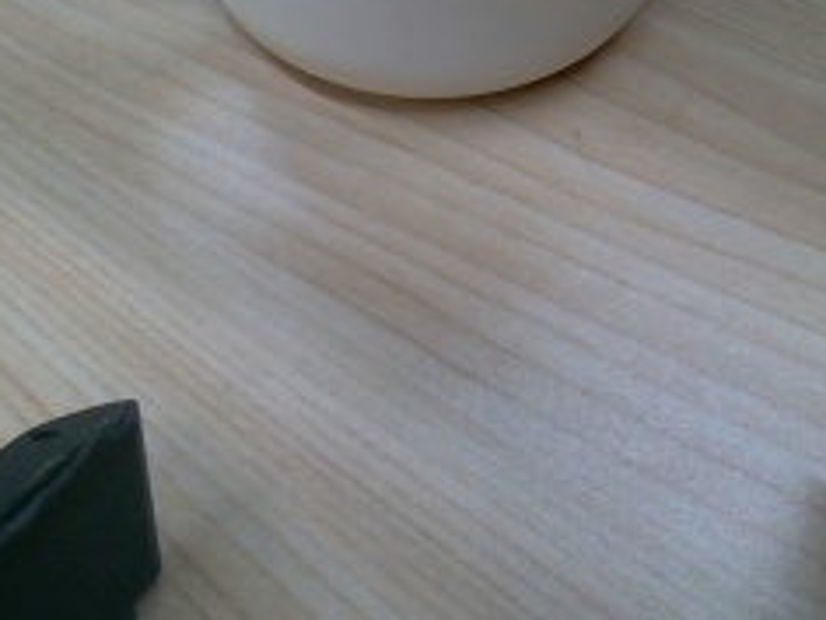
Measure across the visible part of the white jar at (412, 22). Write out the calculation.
Actual size ≈ 6.4 cm
Edge pixels: (239, 22), (621, 22)
Size in the image = 621 − 239 = 382 px
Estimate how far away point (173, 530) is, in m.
0.10
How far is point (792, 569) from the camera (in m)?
0.10
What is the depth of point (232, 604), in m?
0.09
